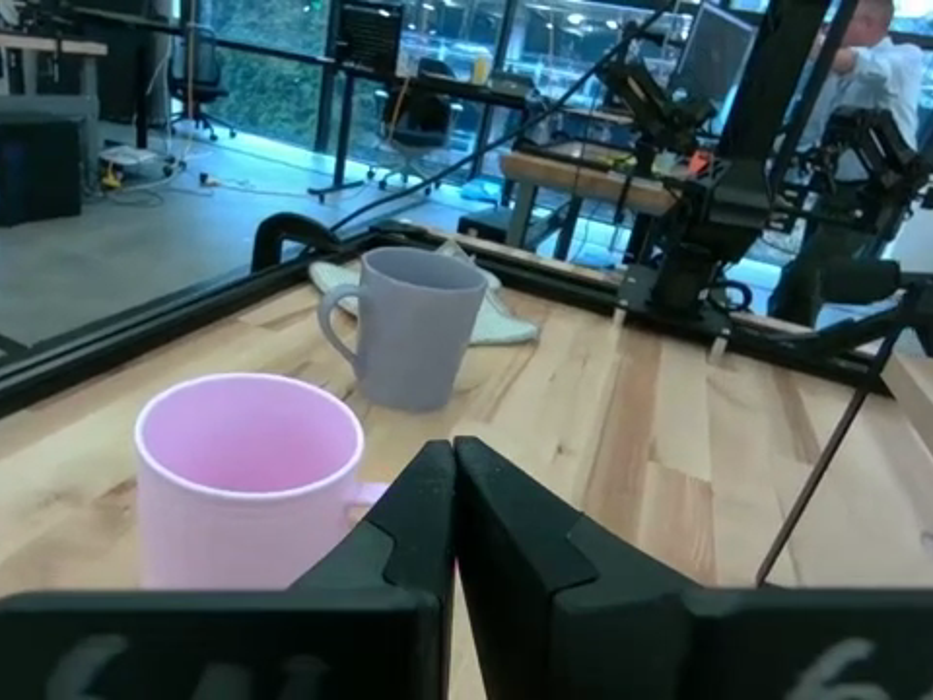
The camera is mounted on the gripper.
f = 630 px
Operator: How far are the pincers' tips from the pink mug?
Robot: 19.2 cm
